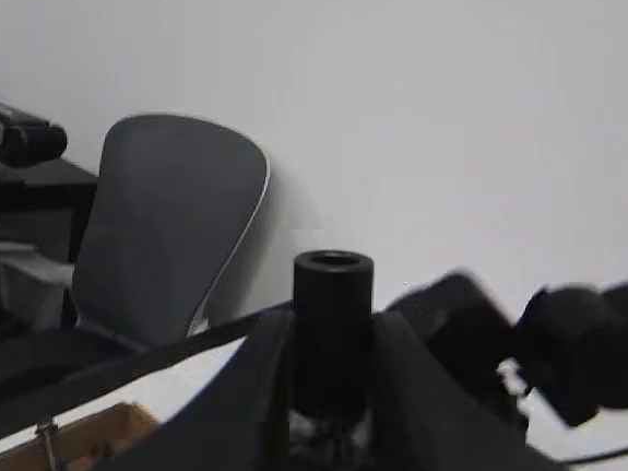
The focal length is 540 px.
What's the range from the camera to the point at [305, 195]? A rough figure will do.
102 cm

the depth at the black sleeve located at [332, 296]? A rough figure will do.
11 cm

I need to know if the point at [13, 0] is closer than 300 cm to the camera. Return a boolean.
True

